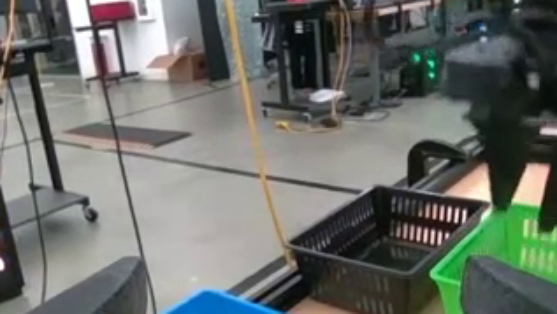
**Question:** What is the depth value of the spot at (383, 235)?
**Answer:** Approximately 0.54 m.

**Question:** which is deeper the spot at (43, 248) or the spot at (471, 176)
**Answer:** The more distant is the spot at (43, 248).

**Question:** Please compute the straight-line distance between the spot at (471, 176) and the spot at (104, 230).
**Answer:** Looks like 2.06 m.

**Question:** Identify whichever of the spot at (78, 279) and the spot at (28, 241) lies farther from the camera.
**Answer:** It would be the spot at (28, 241).

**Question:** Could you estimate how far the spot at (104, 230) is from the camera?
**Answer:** Depth: 2.46 m.

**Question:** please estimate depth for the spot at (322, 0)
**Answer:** Roughly 3.76 m.

